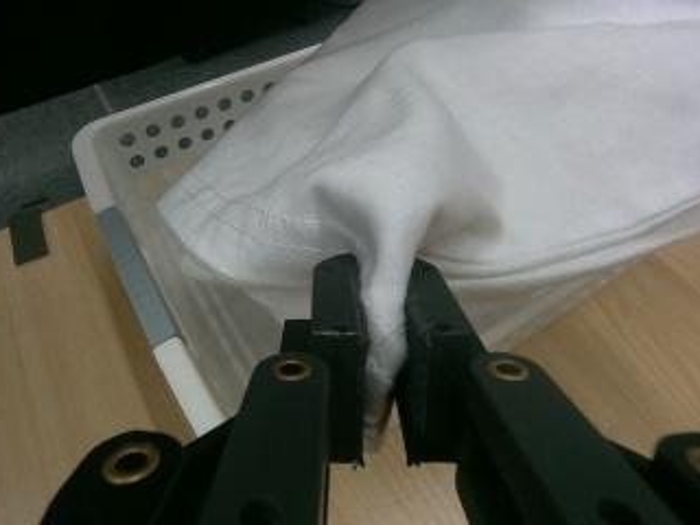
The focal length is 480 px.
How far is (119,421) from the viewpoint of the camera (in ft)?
0.784

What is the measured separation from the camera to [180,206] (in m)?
0.150

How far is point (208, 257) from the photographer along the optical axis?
0.131 meters

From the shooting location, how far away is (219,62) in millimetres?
1354

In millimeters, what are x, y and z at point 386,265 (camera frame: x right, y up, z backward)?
(7, -1, -93)

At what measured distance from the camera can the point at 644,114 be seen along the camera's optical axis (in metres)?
0.131

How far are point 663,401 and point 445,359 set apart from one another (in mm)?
238

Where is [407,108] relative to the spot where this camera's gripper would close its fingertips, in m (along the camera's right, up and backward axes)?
(0.010, 0.044, -0.005)

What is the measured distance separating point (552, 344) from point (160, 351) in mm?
209

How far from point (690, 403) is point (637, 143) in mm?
192

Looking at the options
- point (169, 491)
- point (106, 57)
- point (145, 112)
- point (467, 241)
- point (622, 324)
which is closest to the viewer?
point (169, 491)

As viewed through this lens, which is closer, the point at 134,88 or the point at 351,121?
the point at 351,121

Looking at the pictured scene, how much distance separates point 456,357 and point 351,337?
0.056 ft

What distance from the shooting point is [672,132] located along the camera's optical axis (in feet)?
0.426

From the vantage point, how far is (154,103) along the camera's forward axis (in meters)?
0.258

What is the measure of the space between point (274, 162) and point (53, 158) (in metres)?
1.384

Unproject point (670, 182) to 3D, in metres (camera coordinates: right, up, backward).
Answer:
(0.081, 0.020, -0.124)

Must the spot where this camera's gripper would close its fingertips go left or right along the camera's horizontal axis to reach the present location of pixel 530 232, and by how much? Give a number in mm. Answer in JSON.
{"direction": "right", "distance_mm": 39}

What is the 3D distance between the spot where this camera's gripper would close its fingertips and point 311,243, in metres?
0.017

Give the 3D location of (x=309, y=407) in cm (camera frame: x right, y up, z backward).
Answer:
(-0.5, -1.9, -6.1)

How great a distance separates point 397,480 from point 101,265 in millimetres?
218

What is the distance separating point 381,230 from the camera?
0.094 metres

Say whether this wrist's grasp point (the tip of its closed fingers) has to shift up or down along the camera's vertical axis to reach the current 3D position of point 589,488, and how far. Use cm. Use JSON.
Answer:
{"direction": "down", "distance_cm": 1.7}

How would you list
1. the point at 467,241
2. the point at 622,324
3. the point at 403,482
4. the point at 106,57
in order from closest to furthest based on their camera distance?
1. the point at 467,241
2. the point at 403,482
3. the point at 622,324
4. the point at 106,57

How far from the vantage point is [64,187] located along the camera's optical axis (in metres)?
1.193

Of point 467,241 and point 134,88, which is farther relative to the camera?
point 134,88

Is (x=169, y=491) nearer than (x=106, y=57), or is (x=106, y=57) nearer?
(x=169, y=491)
